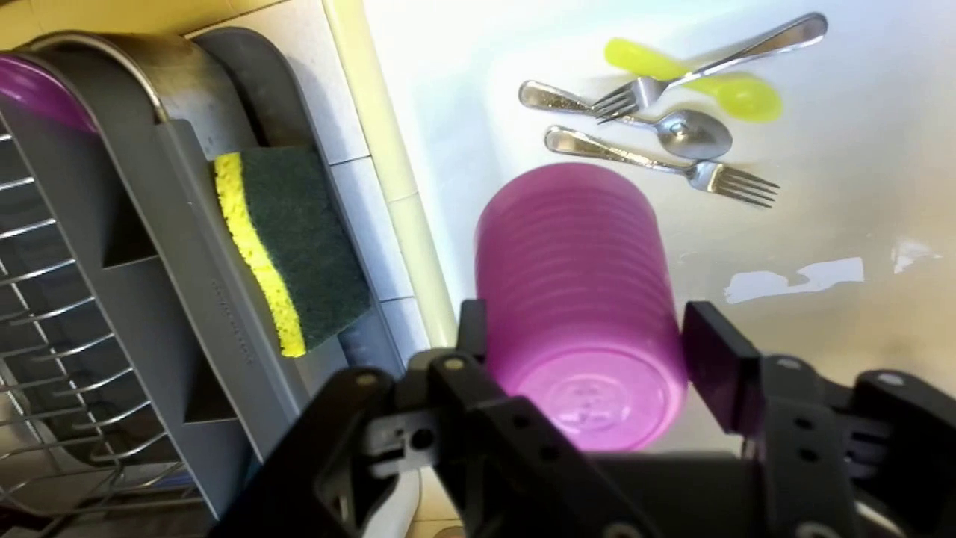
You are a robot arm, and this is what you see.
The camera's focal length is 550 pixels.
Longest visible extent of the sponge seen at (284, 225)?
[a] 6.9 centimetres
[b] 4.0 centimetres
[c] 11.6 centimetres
[c] 11.6 centimetres

